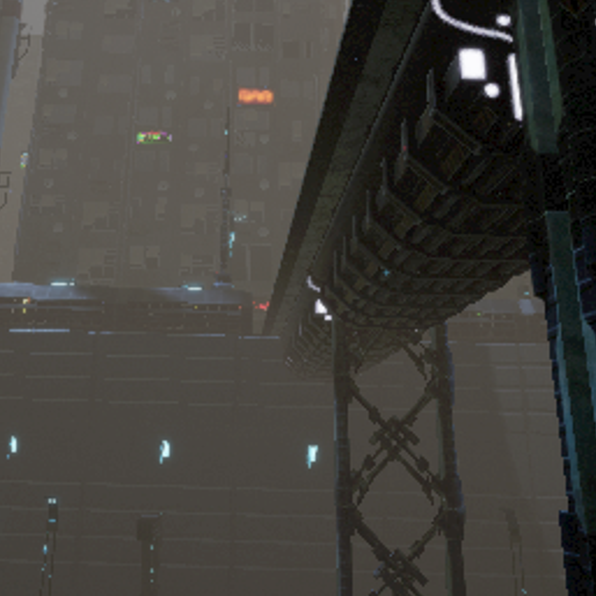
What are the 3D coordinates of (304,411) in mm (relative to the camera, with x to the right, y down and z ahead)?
(153, 4446, 31994)

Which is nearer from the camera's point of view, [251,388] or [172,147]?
[251,388]

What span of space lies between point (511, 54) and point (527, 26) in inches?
34.0

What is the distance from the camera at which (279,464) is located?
31.7 meters

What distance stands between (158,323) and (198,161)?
16.1m

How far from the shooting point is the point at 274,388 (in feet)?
105

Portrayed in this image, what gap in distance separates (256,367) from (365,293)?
55.3 ft

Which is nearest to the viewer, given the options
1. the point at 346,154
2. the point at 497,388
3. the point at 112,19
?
the point at 346,154

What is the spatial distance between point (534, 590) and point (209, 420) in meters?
14.0

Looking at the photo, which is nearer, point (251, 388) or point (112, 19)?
point (251, 388)

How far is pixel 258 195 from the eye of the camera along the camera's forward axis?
44.0 meters

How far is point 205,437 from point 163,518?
3.42m

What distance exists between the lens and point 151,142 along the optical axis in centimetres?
4382

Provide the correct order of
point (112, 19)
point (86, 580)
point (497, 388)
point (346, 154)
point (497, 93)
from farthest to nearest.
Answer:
point (112, 19) → point (497, 388) → point (86, 580) → point (346, 154) → point (497, 93)

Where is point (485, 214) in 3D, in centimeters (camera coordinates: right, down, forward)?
(251, -119, 1023)

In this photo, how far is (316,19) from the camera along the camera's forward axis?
159 ft

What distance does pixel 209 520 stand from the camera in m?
30.8

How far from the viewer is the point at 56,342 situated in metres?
31.5

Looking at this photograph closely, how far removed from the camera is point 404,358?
32.8 meters

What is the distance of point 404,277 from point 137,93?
35.2m

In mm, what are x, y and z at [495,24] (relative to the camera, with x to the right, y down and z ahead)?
(2088, -2936, 7729)

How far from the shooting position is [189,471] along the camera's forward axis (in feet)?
103

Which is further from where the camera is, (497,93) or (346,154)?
(346,154)
